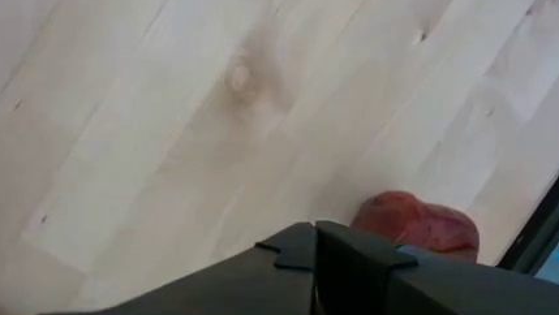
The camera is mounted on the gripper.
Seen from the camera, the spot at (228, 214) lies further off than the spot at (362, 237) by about 18.0 cm.
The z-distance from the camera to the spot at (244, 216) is 26.7 cm.
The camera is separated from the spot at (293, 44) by 25.8 cm.
